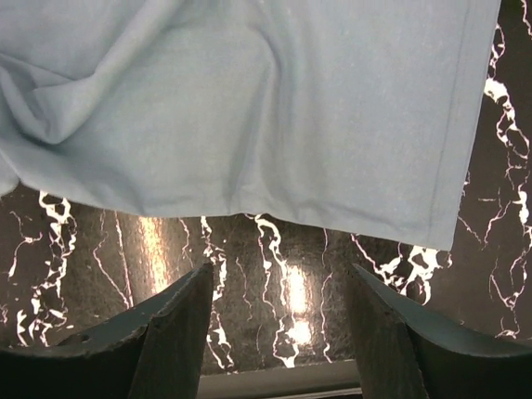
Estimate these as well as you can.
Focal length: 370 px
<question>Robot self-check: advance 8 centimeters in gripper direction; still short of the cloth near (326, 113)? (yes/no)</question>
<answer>Yes</answer>
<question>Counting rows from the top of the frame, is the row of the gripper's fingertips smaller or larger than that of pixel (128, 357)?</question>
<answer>Smaller</answer>
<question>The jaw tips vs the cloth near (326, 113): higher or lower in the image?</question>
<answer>Lower</answer>
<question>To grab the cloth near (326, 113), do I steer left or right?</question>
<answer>Right</answer>
